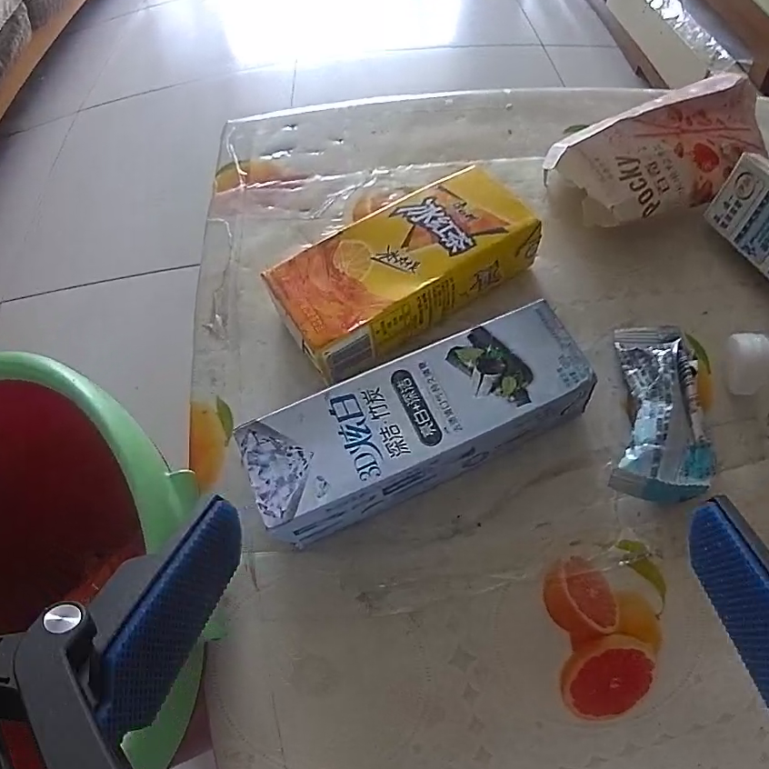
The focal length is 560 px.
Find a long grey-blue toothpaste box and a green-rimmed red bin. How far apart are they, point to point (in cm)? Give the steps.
Long grey-blue toothpaste box: pixel (416, 418), depth ≈ 22.1 cm
Green-rimmed red bin: pixel (11, 518), depth ≈ 28.0 cm
Gap in the image plane ≈ 31.2 cm
Depth gap = 28.0 - 22.1 = 5.9 cm
Distance = √(gap in the image plane² + depth gap²) = √(31.2² + 5.9²) = 31.8 cm
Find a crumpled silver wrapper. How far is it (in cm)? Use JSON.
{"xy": [662, 414], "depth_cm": 23.9}
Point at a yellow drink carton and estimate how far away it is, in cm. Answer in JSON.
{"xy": [407, 268], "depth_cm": 25.9}
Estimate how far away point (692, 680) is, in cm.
20.1
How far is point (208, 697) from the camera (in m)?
0.186
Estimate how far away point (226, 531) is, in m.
0.103
